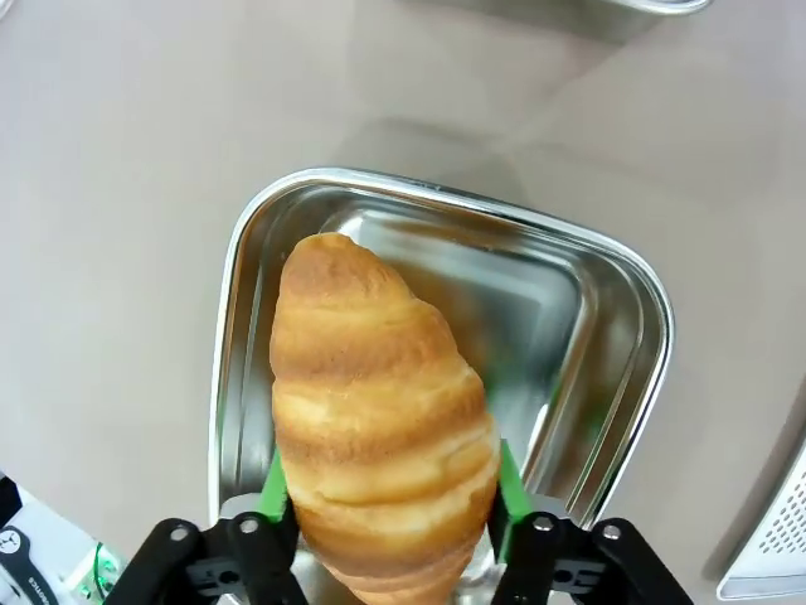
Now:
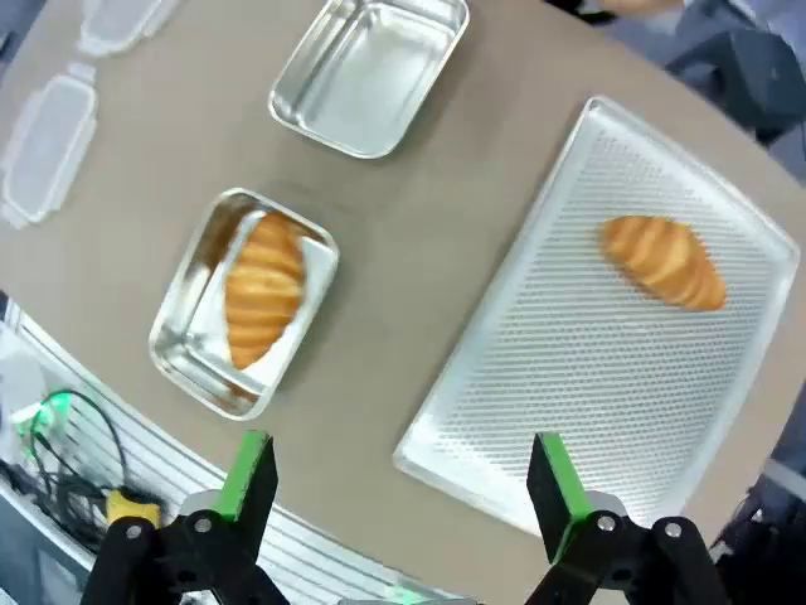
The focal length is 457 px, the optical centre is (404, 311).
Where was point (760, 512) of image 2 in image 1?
out of view
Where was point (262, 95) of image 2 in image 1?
out of view
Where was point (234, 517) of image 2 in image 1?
on the gripper
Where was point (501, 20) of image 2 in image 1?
out of view
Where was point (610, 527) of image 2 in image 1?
on the gripper
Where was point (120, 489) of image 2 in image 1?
out of view
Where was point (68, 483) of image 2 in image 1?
out of view
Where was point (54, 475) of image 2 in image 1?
out of view
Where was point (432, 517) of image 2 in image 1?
out of view
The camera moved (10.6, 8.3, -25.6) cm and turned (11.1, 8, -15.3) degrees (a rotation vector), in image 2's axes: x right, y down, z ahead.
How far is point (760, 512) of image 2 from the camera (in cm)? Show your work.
Same point in image 1: out of view, so can't triangulate
Estimated depth ≈ 125.8 cm
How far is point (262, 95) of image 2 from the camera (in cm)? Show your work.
Same point in image 1: out of view, so can't triangulate
Estimated depth ≈ 41.6 cm
